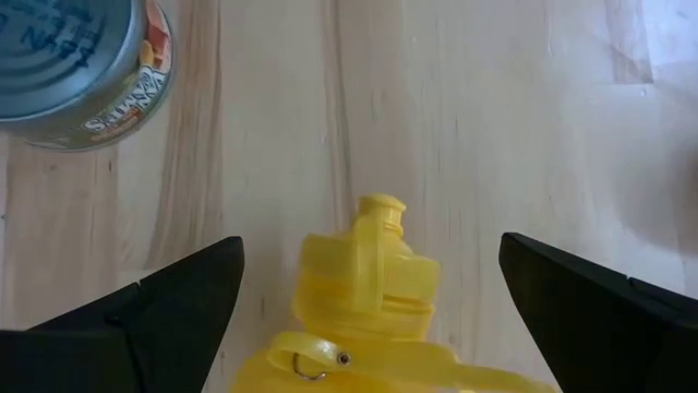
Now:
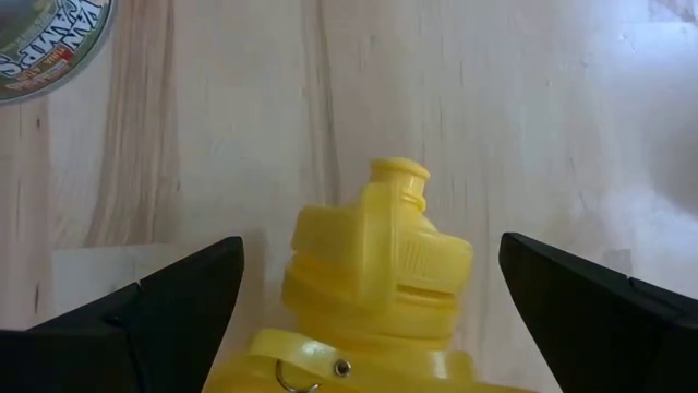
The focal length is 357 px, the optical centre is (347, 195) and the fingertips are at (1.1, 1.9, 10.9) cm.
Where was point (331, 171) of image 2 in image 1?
[347, 201]
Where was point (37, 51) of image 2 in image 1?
[119, 113]
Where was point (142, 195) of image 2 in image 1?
[192, 224]
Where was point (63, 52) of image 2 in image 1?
[136, 111]
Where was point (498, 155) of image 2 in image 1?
[488, 189]
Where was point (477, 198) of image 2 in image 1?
[469, 223]
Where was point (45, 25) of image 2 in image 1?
[128, 93]
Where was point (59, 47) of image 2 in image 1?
[134, 108]
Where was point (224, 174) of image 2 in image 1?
[258, 205]
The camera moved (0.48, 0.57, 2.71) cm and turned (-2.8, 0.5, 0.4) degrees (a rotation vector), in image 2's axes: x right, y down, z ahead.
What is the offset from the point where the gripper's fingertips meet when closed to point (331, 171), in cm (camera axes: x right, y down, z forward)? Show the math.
Same point in image 1: (347, 201)
Lens distortion: small
With the camera's turn undone = (347, 201) rotated by (2.8, -0.5, -0.4) degrees = (344, 184)
Parallax in x = 344 - 331 = 13 px
Pixels from centre = 344 - 347 = -3 px
Depth = (focal length * move right - pixels from centre * move ahead) / parallax = (357 * 0.48 - (-3) * 2.71) / 13 = (171.36 - (-8.13)) / 13 = 179.49 / 13 = 13.8 cm
Right of the camera = (x - centre x) * depth / focal length = (331 - 347) * 13.8 / 357 = -0.6 cm
Down from the camera = (y - centre y) * depth / focal length = (171 - 195) * 13.8 / 357 = -0.9 cm
From the fingertips = (right, down, depth) - fingertips = (-0.6, -0.9, 13.8) - (1.1, 1.9, 10.9) = (-1.7, -2.8, 2.9) cm
Between the fingers? no
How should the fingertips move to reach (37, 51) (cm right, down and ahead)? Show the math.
Same point in image 1: (119, 113)
Lens distortion: small
With the camera's turn undone = (119, 113) rotated by (2.8, -0.5, -0.4) degrees = (111, 96)
Parallax in x = 111 - 37 = 74 px
Pixels from centre = 111 - 347 = -236 px
Depth = (focal length * move right - pixels from centre * move ahead) / parallax = (357 * 0.48 - (-236) * 2.71) / 74 = (171.36 - (-639.56)) / 74 = 810.92 / 74 = 11.0 cm
Right of the camera: about -9.7 cm
Down from the camera: about -4.5 cm
From the fingertips = (right, down, depth) - fingertips = (-9.7, -4.5, 11.0) - (1.1, 1.9, 10.9) = (-10.8, -6.4, 0.1) cm
Between the fingers? no
